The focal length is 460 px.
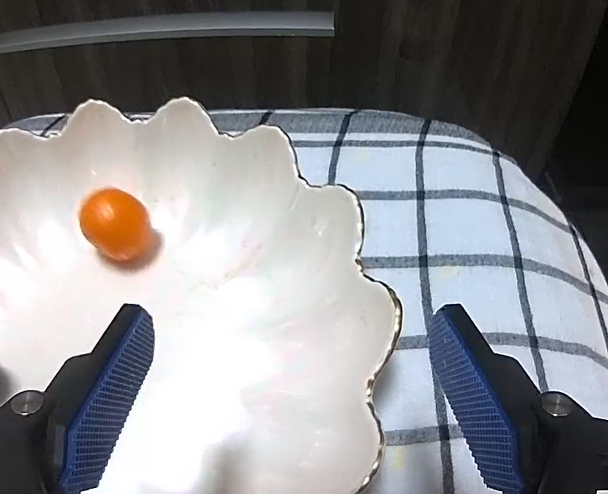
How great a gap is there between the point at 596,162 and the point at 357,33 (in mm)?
413

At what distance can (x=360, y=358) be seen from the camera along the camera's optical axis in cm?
19.0

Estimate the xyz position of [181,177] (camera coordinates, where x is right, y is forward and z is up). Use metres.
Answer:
(-0.076, 0.275, 0.042)

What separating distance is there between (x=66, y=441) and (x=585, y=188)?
83.0cm

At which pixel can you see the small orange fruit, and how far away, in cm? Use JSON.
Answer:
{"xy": [114, 233], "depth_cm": 24.6}

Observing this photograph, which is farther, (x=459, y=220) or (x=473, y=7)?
(x=473, y=7)

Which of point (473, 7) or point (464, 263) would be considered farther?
point (473, 7)

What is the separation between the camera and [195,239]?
27.5cm

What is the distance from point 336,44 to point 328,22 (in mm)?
37

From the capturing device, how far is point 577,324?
0.245 metres

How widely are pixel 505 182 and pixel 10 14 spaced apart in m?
0.718

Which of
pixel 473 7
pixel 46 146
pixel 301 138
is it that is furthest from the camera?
pixel 473 7

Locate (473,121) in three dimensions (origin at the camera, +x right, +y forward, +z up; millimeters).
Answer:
(290, 727, 206)

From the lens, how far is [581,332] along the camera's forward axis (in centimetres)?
24.1

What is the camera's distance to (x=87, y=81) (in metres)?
0.656

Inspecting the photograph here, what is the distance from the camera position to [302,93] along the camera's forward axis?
2.252 ft

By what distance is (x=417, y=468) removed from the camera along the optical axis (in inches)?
8.09

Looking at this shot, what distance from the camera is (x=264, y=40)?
608 millimetres
